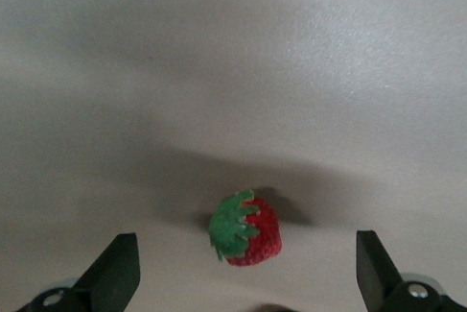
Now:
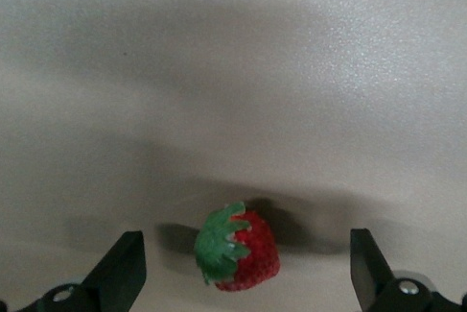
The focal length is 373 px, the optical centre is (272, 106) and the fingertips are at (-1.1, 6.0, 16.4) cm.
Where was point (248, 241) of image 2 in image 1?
[257, 223]
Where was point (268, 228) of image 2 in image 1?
[274, 212]
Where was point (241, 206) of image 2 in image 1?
[250, 193]
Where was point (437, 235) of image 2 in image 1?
[427, 220]
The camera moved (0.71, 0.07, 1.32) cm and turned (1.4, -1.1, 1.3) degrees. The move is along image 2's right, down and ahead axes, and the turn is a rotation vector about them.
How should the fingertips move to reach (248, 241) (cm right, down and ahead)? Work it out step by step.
Same point in image 1: (257, 223)
Lens distortion: small
Without the rotation = (257, 223) rotated by (-1.4, 1.1, -1.3) degrees = (267, 233)
Parallax in x = 267 - 248 = 19 px
Pixels from centre = 267 - 272 = -5 px
Depth = (focal length * move right - pixels from centre * move ahead) / parallax = (373 * 0.71 - (-5) * 1.32) / 19 = (264.83 - (-6.6)) / 19 = 271.43 / 19 = 14.3 cm
Right of the camera = (x - centre x) * depth / focal length = (248 - 272) * 14.3 / 373 = -0.9 cm
Down from the camera = (y - centre y) * depth / focal length = (241 - 106) * 14.3 / 373 = 5.2 cm
From the fingertips = (right, down, depth) - fingertips = (-0.9, 5.2, 14.3) - (-1.1, 6.0, 16.4) = (0.2, -0.8, -2.1) cm
Is that point where the fingertips would close? yes
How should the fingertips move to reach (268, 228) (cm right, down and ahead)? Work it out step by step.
Same point in image 1: (274, 212)
Lens distortion: small
Without the rotation = (274, 212) rotated by (-1.4, 1.1, -1.3) degrees = (284, 222)
Parallax in x = 284 - 268 = 16 px
Pixels from centre = 284 - 272 = 12 px
Depth = (focal length * move right - pixels from centre * move ahead) / parallax = (373 * 0.71 - 12 * 1.32) / 16 = (264.83 - 15.84) / 16 = 248.99 / 16 = 15.6 cm
Right of the camera = (x - centre x) * depth / focal length = (268 - 272) * 15.6 / 373 = -0.2 cm
Down from the camera = (y - centre y) * depth / focal length = (228 - 106) * 15.6 / 373 = 5.1 cm
From the fingertips = (right, down, depth) - fingertips = (-0.2, 5.1, 15.6) - (-1.1, 6.0, 16.4) = (0.9, -0.9, -0.8) cm
Is that point where the fingertips would close? yes
